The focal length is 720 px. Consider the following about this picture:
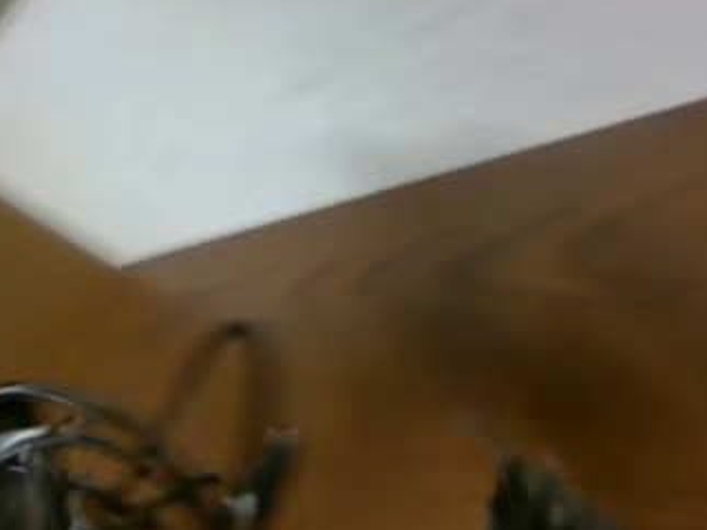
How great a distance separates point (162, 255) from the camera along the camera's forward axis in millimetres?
999

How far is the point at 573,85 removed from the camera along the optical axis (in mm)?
508

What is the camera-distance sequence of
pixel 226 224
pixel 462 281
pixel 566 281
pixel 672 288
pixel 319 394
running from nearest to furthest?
pixel 672 288 → pixel 566 281 → pixel 462 281 → pixel 319 394 → pixel 226 224

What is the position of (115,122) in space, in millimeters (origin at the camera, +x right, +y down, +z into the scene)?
(-249, -150, 728)

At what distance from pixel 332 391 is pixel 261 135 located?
0.25 m

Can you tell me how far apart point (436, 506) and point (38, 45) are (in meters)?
0.54

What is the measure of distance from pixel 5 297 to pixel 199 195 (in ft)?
1.38

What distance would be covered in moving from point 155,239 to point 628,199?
0.66 m

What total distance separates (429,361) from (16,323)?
2.440 feet

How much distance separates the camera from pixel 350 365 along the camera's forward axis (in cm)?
59.1

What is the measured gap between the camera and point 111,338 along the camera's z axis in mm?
969

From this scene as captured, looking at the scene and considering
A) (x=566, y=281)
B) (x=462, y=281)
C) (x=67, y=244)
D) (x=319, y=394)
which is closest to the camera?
(x=566, y=281)

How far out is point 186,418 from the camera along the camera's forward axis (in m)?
0.72

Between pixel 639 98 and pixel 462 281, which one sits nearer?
pixel 639 98

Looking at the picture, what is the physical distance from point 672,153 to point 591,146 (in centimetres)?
6.3

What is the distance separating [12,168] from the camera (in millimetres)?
915

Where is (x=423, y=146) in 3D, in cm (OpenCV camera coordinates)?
(5.6, -9.9, 61.7)

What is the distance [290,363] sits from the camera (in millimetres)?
648

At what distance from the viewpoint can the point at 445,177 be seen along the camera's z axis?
634mm

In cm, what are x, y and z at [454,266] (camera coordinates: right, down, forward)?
(7.5, 0.1, 56.8)

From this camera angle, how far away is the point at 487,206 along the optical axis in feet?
1.89

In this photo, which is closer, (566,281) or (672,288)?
(672,288)
